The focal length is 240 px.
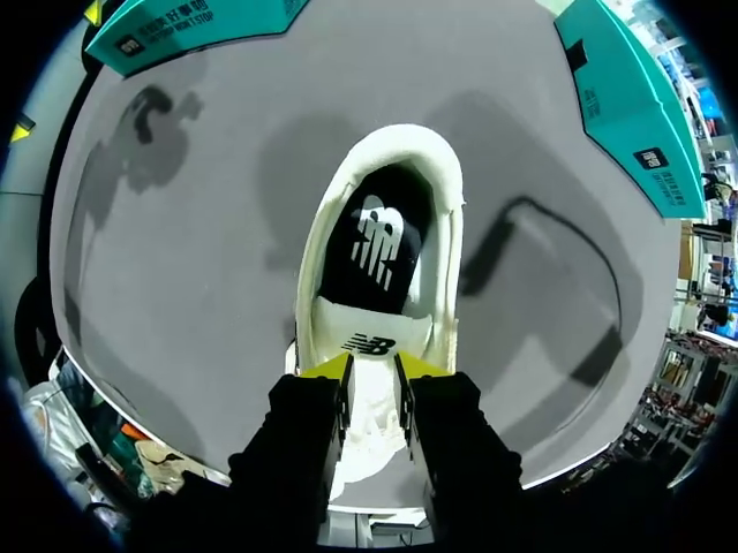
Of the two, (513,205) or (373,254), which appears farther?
(513,205)

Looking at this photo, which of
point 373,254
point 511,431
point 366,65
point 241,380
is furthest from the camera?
point 511,431

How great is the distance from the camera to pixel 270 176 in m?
0.190

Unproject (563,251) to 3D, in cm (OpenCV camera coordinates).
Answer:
(21.0, -1.5, 21.3)

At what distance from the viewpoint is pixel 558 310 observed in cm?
22.0

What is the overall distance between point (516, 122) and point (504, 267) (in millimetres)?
158

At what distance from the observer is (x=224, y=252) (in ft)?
0.637

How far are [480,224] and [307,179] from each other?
15.7 cm

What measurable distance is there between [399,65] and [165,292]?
342 mm

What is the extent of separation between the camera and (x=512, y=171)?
0.660 ft

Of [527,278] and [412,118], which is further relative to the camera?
[527,278]

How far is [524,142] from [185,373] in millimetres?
460

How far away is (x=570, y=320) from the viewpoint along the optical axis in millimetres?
223

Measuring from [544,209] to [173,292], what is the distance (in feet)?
1.317

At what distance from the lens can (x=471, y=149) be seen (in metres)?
0.197

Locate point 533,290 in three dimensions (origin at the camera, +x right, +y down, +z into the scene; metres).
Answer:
(0.165, 0.026, 0.215)

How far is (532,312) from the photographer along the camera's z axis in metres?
0.217

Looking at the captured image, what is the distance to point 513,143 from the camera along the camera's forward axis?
198 millimetres

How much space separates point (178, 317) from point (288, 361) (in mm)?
137

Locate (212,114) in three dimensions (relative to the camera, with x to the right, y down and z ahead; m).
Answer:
(-0.170, -0.159, 0.178)

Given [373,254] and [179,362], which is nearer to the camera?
[373,254]

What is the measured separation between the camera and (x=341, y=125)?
189mm

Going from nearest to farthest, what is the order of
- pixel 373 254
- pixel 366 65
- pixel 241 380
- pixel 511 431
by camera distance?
pixel 373 254 → pixel 366 65 → pixel 241 380 → pixel 511 431
